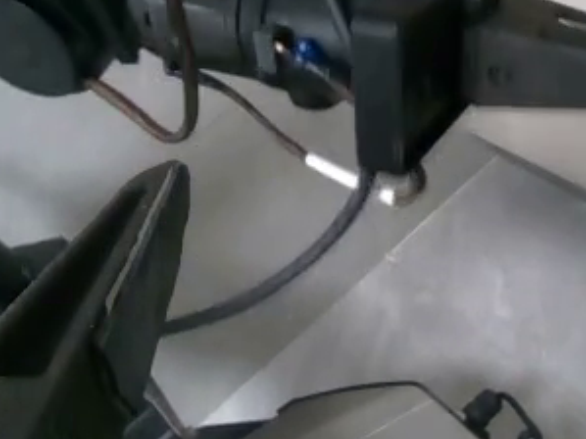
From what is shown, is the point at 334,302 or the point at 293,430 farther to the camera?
the point at 334,302

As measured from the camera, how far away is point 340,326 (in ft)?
3.44

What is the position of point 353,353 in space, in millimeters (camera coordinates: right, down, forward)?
(97, 208, 1004)

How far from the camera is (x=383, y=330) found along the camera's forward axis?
998mm

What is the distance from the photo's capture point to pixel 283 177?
915mm

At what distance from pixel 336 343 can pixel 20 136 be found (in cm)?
54.9

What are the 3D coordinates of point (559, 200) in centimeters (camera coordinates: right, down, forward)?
(41.5, -2.9, 95.7)

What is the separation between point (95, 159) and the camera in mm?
780

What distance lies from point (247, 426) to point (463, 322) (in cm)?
34.8

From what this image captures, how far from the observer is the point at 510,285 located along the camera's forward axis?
926 mm

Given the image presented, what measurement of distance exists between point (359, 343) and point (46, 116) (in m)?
0.55

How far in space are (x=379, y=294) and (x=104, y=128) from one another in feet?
1.64

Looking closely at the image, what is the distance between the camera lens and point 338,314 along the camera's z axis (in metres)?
1.06

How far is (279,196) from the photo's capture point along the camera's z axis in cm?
92.6

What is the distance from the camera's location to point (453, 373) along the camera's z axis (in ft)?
2.93

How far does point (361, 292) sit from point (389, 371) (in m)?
0.15

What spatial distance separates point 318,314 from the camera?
1052mm

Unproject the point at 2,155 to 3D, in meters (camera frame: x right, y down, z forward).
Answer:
(-0.303, -0.068, 0.730)

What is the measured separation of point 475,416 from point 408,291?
300mm
